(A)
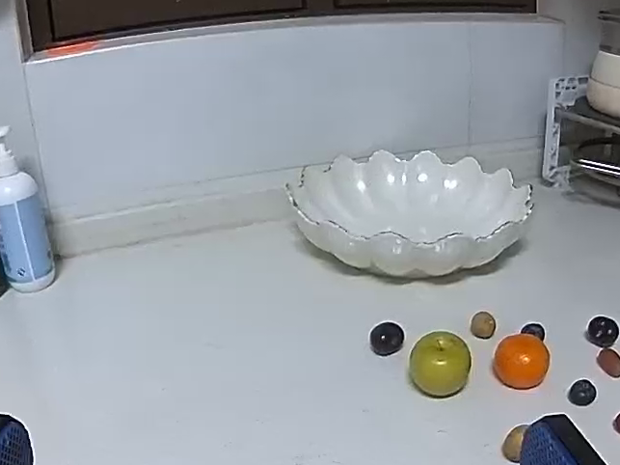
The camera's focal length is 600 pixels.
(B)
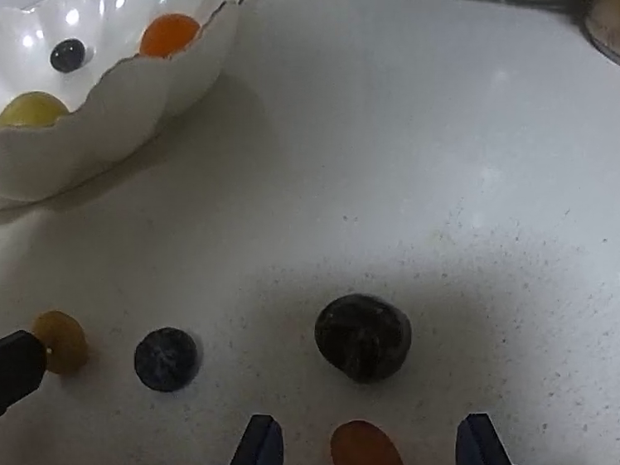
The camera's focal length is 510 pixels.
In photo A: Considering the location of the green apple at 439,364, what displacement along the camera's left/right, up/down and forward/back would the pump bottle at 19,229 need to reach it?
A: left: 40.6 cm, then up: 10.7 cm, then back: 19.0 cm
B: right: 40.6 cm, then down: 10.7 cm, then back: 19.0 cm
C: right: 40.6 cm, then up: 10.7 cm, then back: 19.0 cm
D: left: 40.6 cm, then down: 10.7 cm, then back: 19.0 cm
B
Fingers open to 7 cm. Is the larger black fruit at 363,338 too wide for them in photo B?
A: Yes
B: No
B
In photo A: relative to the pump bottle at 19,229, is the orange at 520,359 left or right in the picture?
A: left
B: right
B
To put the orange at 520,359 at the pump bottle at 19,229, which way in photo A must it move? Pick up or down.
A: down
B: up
B
